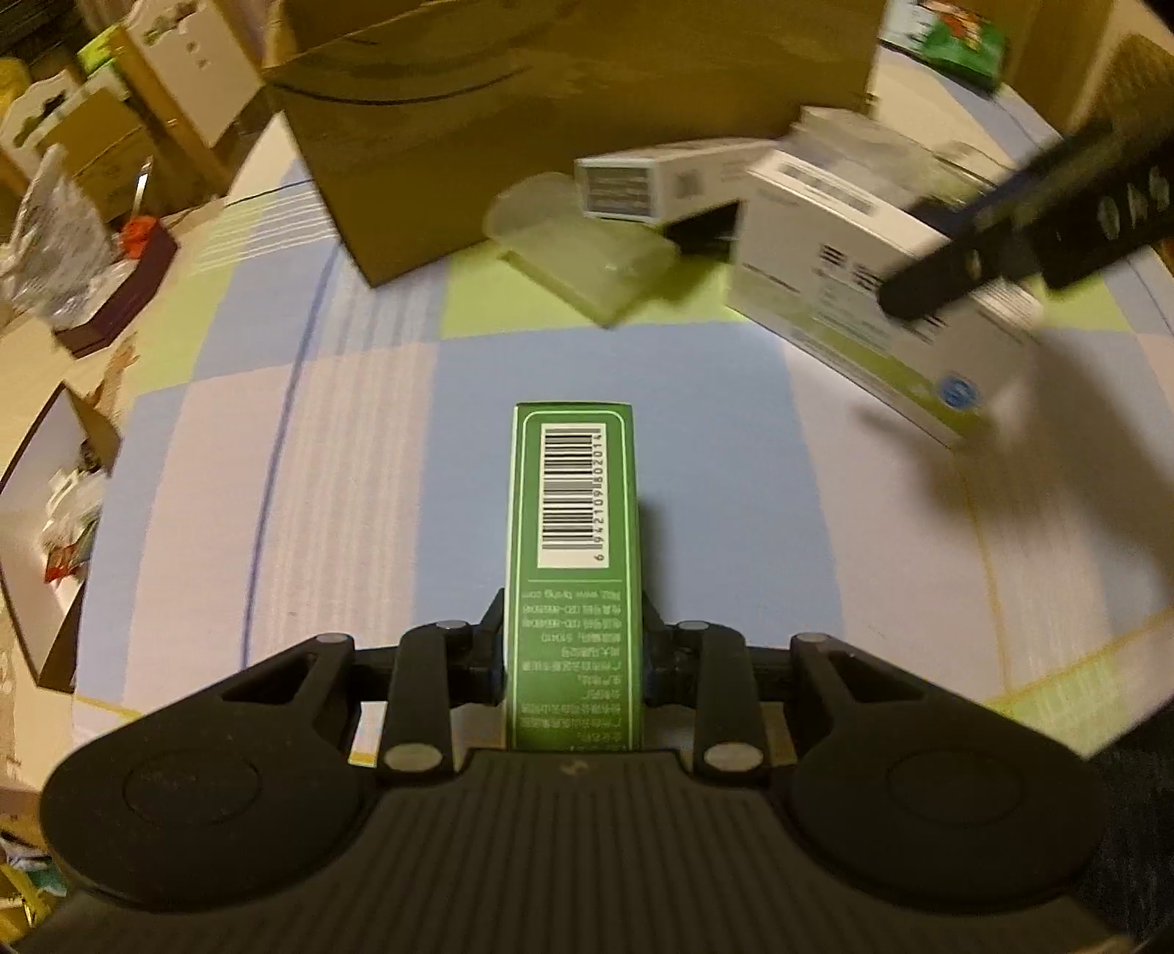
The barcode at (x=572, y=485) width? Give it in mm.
~15 millimeters
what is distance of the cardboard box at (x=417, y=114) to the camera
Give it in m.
~0.180 meters
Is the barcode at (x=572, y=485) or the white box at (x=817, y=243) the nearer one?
the barcode
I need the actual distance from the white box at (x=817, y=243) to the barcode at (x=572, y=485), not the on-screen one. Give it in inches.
~5.0 inches
